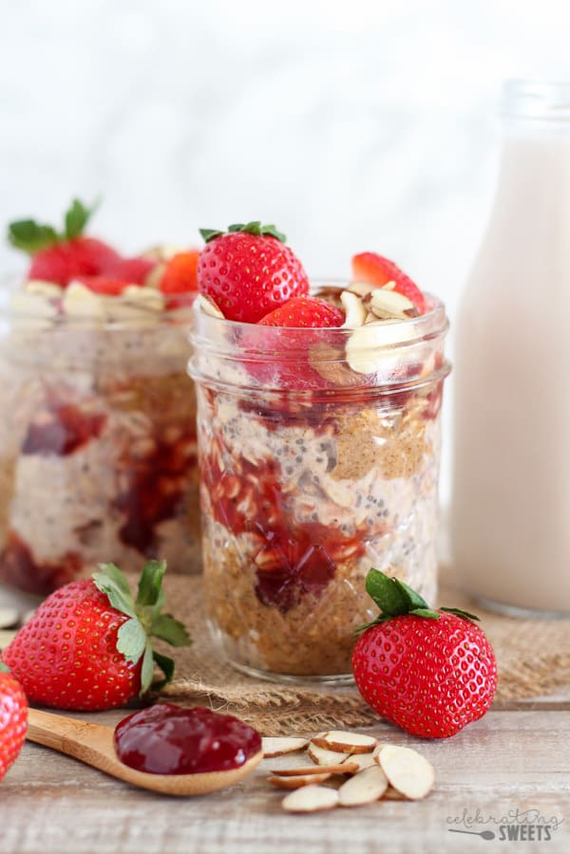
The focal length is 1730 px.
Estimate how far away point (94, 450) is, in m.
0.555
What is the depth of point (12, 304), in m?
0.557
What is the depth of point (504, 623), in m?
0.543
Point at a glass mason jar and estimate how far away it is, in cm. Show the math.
Pixel: (313, 480)
Edges: (279, 677), (339, 329)
Size in pixels = sqrt((339 - 279)**2 + (677 - 329)**2) = 353 px
True size ~ 9.8 cm
Distance = focal length * true size / size in pixels = 1730 * 9.8 / 353 = 48.0 cm
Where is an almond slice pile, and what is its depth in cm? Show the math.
Pixel: (352, 766)
Edges: (273, 770), (434, 773)
Size in pixels = sqrt((434 - 273)**2 + (773 - 770)**2) = 161 px
True size ~ 4.1 cm
Distance = focal length * true size / size in pixels = 1730 * 4.1 / 161 = 44.1 cm
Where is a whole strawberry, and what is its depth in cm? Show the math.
Pixel: (423, 662)
Edges: (366, 581), (468, 721)
Size in pixels = sqrt((468 - 366)**2 + (721 - 581)**2) = 173 px
True size ~ 4.6 cm
Distance = focal length * true size / size in pixels = 1730 * 4.6 / 173 = 46.0 cm
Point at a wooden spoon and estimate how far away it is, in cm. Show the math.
Pixel: (109, 762)
Edges: (28, 726), (231, 785)
Size in pixels = sqrt((231 - 28)**2 + (785 - 726)**2) = 211 px
True size ~ 5.5 cm
Distance = focal length * true size / size in pixels = 1730 * 5.5 / 211 = 45.1 cm
